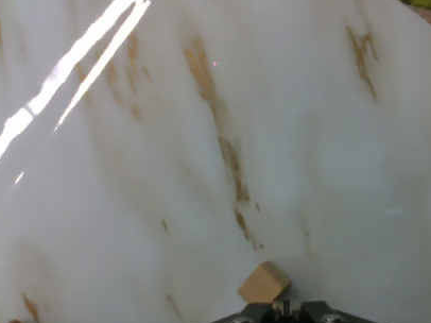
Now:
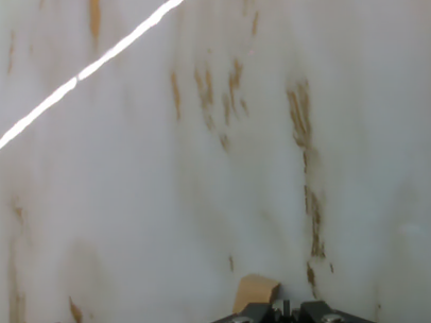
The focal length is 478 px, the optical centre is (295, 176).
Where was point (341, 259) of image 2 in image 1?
[264, 197]
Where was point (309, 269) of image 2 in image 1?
[237, 214]
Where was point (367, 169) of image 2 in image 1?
[272, 106]
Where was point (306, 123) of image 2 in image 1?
[206, 77]
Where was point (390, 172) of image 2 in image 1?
[292, 105]
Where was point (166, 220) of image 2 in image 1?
[95, 198]
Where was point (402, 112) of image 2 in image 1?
[292, 45]
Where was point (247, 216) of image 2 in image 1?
[170, 177]
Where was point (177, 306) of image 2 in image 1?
[123, 277]
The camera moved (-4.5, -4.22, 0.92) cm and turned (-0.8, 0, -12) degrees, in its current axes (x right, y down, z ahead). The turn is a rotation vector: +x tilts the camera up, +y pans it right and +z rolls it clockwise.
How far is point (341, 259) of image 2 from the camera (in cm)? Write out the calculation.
Same point in image 1: (264, 197)
Lens distortion: small
Without the rotation = (264, 197) rotated by (0.8, 0, 12) degrees = (261, 183)
Parallax in x = 261 - 341 = -80 px
Pixels from centre = 261 - 295 = -34 px
Depth = (focal length * move right - pixels from centre * move ahead) / parallax = (478 * (-4.5) - (-34) * 0.92) / (-80) = (-2151 - (-31.28)) / (-80) = -2119.72 / (-80) = 26.5 cm
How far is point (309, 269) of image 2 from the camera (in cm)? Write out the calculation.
Same point in image 1: (237, 214)
Lens distortion: small
Without the rotation = (237, 214) rotated by (0.8, 0, 12) degrees = (231, 194)
Parallax in x = 231 - 309 = -78 px
Pixels from centre = 231 - 295 = -64 px
Depth = (focal length * move right - pixels from centre * move ahead) / parallax = (478 * (-4.5) - (-64) * 0.92) / (-78) = (-2151 - (-58.88)) / (-78) = -2092.12 / (-78) = 26.8 cm
